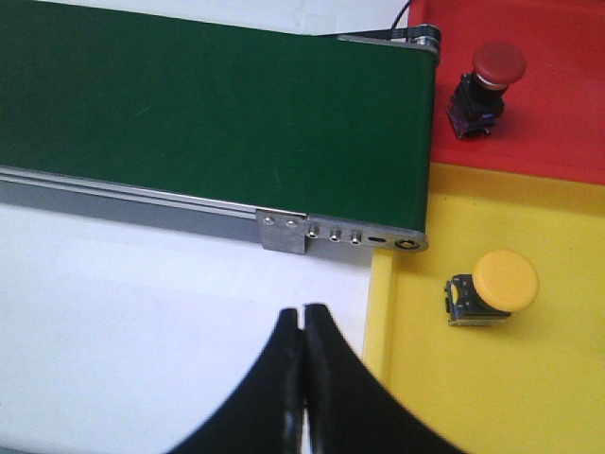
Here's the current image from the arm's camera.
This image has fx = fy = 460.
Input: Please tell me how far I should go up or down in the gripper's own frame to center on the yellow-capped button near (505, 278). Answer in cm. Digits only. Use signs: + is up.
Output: -6.0
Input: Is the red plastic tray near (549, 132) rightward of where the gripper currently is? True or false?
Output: true
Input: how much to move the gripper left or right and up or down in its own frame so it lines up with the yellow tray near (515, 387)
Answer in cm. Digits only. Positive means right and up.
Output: [+14.4, -15.3]
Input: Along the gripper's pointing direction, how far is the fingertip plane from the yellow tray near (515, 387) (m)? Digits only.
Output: 0.164
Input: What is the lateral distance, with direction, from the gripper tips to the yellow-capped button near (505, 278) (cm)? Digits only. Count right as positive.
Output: +11.7
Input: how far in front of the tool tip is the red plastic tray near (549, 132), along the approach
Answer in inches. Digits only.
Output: 12.2
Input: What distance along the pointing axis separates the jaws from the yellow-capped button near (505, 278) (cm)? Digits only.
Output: 14.7
